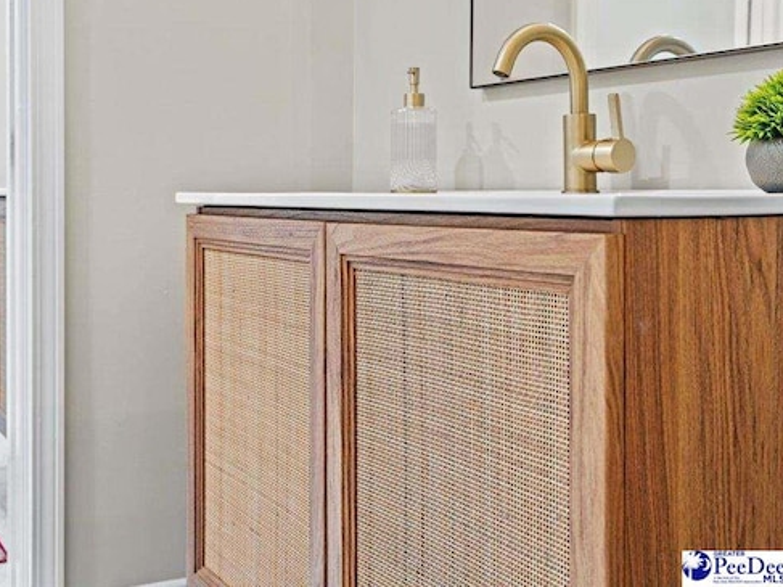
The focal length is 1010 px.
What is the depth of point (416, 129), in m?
1.776
